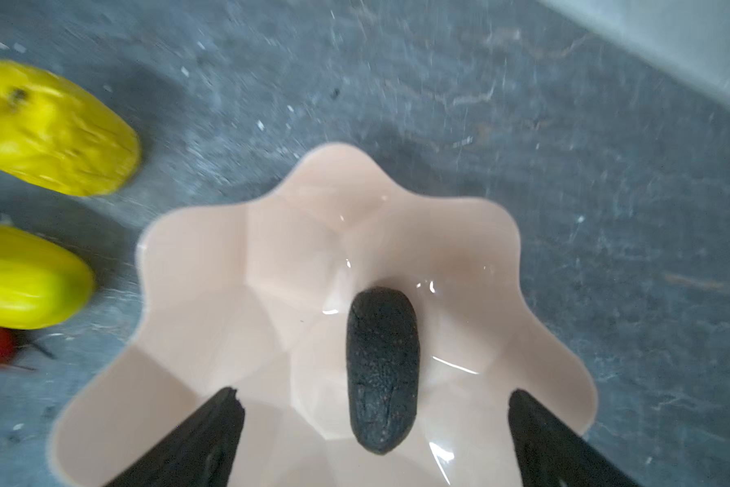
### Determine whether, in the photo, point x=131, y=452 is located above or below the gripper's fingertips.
below

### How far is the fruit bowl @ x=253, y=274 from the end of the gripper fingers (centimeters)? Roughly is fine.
11

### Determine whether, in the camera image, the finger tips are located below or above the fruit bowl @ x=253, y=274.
below

